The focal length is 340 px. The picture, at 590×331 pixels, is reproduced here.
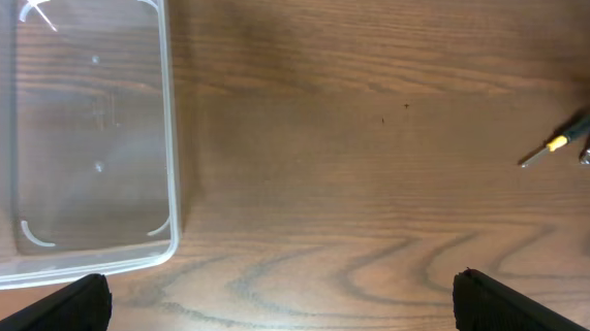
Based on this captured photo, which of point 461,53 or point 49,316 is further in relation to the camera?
point 461,53

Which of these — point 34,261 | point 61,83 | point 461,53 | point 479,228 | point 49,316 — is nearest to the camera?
point 49,316

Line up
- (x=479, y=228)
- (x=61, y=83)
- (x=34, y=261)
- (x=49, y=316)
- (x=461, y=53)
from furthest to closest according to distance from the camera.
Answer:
(x=461, y=53)
(x=479, y=228)
(x=61, y=83)
(x=34, y=261)
(x=49, y=316)

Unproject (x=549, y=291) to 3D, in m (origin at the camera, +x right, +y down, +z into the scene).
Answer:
(0.317, 0.158, 0.415)

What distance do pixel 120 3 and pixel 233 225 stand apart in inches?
11.12

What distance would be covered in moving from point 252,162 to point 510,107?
349 mm

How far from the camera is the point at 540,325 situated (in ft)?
0.21

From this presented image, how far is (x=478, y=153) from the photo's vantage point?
42.7 cm

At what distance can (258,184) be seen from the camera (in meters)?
0.38

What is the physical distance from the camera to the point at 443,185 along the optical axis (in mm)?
412

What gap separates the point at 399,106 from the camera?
1.369ft

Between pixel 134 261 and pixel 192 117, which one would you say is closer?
pixel 134 261

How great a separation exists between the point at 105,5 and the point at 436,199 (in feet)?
1.46

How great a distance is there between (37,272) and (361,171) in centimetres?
35.4

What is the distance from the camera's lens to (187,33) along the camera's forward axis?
387mm

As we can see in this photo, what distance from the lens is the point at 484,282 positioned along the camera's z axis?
0.08m

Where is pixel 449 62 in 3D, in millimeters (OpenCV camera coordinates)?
(203, -135, 439)

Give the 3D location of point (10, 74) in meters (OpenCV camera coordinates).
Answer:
(-0.299, -0.096, 0.348)

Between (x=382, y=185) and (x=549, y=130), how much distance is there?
0.25 meters

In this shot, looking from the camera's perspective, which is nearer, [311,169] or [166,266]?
[166,266]

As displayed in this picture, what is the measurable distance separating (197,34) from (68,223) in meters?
0.25

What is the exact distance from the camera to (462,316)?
0.09 metres

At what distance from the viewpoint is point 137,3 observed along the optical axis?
1.254ft
